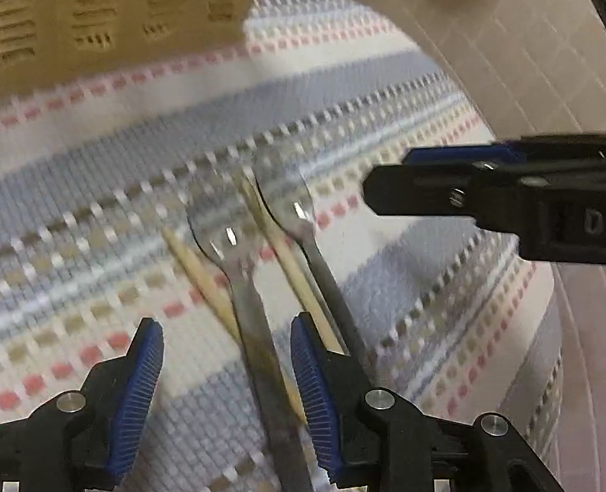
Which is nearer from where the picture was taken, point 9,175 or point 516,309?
point 9,175

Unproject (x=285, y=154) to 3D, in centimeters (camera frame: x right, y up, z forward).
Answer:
(-0.9, 5.2, 22.0)

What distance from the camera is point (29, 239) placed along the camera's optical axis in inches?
5.45

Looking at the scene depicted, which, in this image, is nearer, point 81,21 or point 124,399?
point 124,399

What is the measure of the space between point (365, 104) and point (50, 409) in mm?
272

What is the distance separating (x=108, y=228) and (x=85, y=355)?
5.7cm

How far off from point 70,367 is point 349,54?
30.2cm

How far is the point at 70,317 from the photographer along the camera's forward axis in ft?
0.442

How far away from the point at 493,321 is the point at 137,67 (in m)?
0.277

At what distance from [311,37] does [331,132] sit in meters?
0.107

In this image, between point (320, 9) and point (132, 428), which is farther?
point (320, 9)

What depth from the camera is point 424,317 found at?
8.37 inches

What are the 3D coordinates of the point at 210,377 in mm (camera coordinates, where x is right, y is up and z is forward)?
(-36, -54, 151)

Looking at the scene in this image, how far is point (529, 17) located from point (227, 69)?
60.9 cm

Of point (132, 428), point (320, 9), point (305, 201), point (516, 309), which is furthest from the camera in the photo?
point (320, 9)

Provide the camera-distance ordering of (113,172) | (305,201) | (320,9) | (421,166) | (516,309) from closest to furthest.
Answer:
1. (421,166)
2. (113,172)
3. (305,201)
4. (516,309)
5. (320,9)

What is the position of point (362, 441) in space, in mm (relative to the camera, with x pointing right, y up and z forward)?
(14, -40, 74)

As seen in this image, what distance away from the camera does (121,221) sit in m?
0.161

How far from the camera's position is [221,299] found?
16.6cm

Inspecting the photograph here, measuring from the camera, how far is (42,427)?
6.0 cm

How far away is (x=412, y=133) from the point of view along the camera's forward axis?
28.6 cm

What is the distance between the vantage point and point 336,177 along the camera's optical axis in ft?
0.750

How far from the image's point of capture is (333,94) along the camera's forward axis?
26.5 cm
